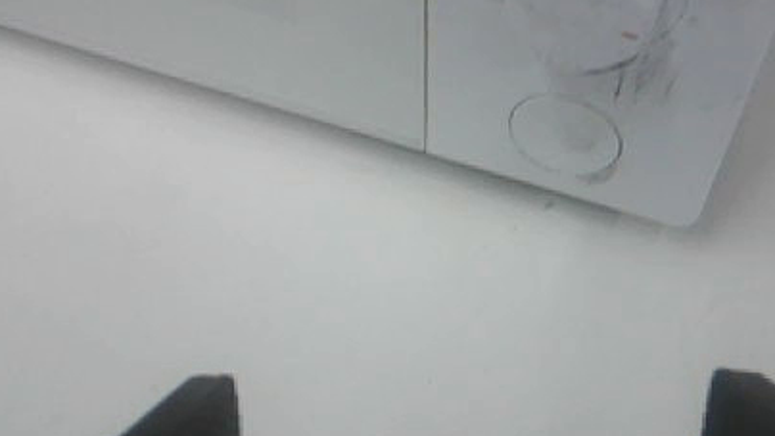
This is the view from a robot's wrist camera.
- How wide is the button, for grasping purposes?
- About 1.4 inches.
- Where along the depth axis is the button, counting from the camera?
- About 11.7 inches.
